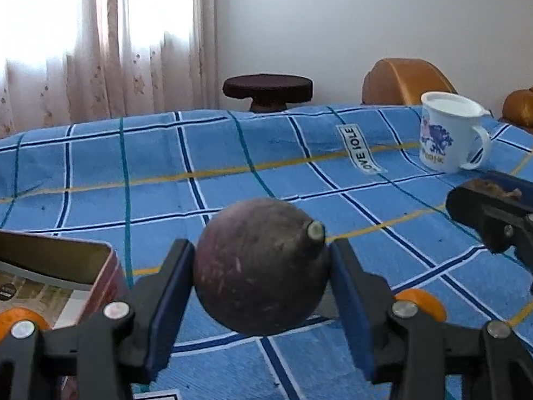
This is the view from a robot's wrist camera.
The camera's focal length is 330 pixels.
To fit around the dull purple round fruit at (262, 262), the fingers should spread 4.6 centimetres.
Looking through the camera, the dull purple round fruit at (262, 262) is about 9.6 centimetres away.
